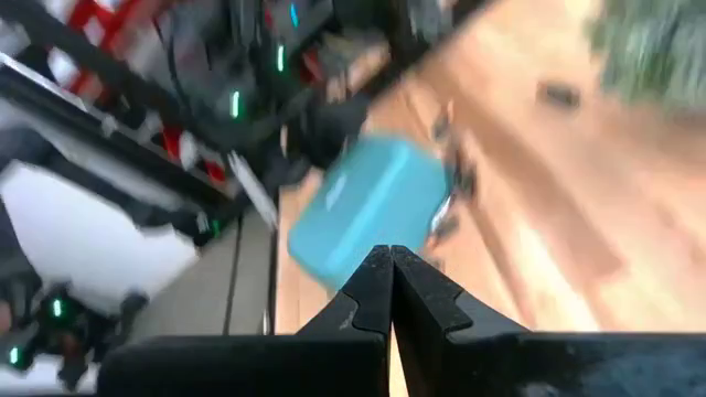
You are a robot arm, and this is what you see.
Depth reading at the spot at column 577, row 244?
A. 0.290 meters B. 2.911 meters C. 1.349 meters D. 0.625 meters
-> A
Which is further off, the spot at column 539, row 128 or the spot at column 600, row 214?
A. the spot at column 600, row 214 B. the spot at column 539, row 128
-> B
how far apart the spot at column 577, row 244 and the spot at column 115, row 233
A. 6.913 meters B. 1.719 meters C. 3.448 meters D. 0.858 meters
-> C
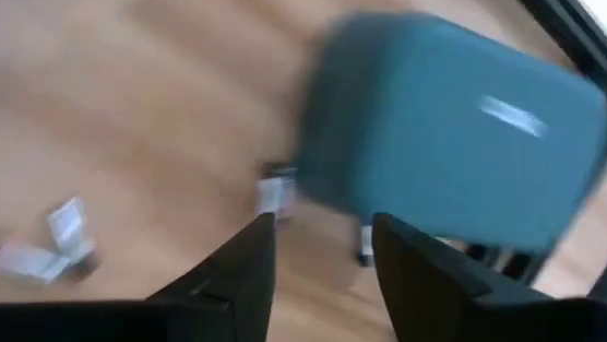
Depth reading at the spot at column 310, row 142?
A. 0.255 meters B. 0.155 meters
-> A
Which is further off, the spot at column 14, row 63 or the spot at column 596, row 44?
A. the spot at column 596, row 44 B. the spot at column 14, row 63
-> A
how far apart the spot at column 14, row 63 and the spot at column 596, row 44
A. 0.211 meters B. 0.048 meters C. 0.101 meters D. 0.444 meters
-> D
